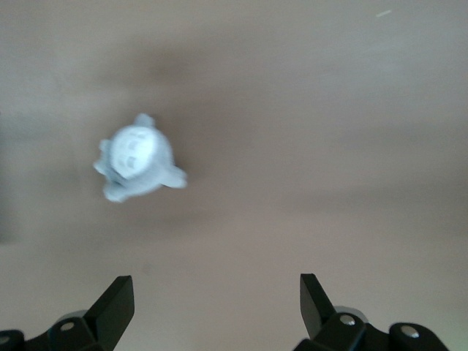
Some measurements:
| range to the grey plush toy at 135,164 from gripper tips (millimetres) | 190 |
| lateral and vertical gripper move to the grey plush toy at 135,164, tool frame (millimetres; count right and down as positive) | (-97, -56) |
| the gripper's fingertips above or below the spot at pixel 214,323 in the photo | above |
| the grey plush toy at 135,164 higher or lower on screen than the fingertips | higher |
